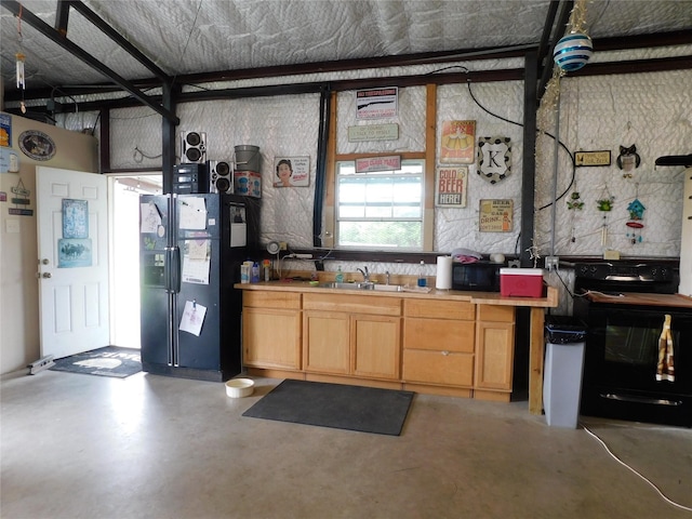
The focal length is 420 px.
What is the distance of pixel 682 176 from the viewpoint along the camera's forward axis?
3.65 m

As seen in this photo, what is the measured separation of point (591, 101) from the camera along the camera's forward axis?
382 cm

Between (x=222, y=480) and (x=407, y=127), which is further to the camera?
(x=407, y=127)

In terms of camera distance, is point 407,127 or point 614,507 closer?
point 614,507

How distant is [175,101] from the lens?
4.80 metres

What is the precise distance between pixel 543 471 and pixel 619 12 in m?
3.42

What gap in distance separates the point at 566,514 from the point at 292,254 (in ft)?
10.5

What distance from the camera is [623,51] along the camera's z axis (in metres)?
3.72

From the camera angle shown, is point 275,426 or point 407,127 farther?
point 407,127

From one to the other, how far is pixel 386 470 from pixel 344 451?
13.4 inches

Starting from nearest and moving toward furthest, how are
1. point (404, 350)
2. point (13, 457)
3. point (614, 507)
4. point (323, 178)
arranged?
point (614, 507), point (13, 457), point (404, 350), point (323, 178)

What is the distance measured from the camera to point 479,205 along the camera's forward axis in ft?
13.4

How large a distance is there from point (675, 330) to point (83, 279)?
224 inches

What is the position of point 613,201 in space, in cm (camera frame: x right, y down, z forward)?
(241, -52, 380)

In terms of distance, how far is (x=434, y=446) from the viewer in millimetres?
2850

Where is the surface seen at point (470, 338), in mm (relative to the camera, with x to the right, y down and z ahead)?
(1055, 672, 3564)

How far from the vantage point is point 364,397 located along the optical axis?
3.64 meters

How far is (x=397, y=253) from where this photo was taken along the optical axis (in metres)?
4.25

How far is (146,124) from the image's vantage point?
5.04m

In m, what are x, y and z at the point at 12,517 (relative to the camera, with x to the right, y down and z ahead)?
(-1.68, 1.30, 2.12)

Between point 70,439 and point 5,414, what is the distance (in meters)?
0.86

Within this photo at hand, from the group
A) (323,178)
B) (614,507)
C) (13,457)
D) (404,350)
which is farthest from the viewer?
(323,178)

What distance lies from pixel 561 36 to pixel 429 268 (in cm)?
218
